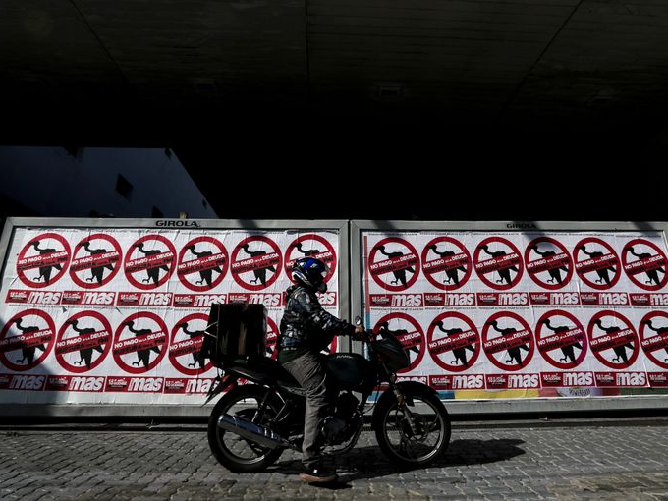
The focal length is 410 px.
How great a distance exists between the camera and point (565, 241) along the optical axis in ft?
21.4

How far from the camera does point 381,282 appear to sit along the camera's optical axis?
612cm

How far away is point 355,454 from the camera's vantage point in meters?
4.17

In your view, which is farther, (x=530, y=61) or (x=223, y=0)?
(x=530, y=61)

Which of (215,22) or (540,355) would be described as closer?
(540,355)

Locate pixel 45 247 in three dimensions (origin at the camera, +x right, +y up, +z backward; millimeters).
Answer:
(-4336, 51, -6048)

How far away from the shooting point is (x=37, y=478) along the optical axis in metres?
3.35

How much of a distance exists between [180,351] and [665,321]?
23.3 ft

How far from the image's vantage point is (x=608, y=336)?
19.8ft

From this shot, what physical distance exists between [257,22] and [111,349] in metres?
5.87

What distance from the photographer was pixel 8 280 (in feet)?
19.2

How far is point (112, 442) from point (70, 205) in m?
13.6

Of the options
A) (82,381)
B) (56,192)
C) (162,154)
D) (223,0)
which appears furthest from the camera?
(162,154)

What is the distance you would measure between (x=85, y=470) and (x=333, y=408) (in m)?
2.28

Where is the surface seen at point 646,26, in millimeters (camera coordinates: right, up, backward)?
(5465, 3924, -7242)

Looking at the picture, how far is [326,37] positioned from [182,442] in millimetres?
6987

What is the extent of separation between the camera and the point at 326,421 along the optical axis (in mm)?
3591

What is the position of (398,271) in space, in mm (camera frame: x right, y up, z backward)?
(972, -320, -6204)

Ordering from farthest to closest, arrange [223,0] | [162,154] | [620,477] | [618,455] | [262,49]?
[162,154], [262,49], [223,0], [618,455], [620,477]

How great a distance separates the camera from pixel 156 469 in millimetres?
3653

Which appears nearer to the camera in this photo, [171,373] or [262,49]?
[171,373]

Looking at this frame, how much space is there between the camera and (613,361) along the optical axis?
5912 mm

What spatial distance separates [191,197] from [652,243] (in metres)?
26.5
